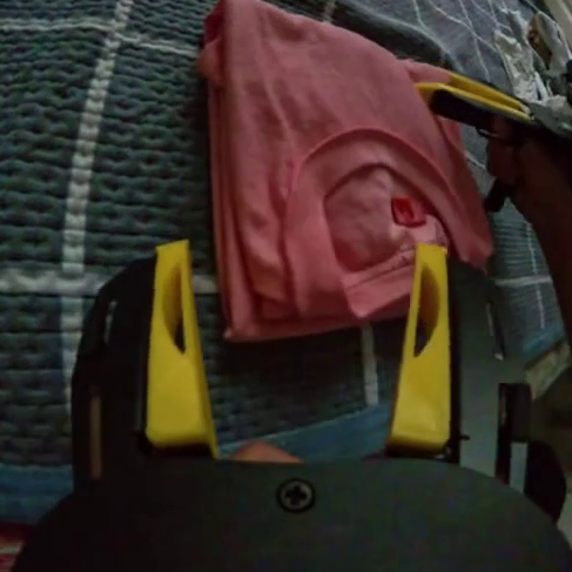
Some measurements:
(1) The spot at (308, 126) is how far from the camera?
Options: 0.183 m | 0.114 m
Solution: 0.183 m
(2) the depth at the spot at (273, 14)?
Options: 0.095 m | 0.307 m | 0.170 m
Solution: 0.170 m
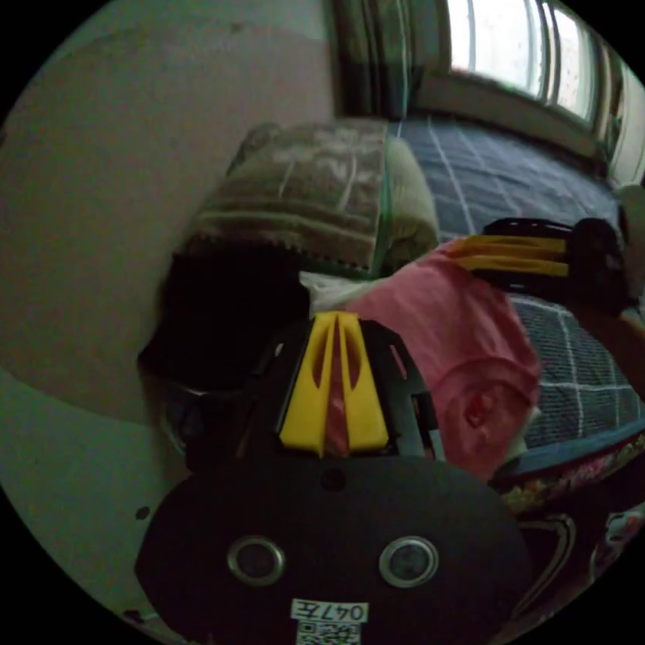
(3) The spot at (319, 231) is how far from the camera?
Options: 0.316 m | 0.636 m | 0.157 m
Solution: 0.316 m
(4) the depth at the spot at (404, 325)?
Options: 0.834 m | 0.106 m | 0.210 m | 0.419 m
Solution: 0.210 m
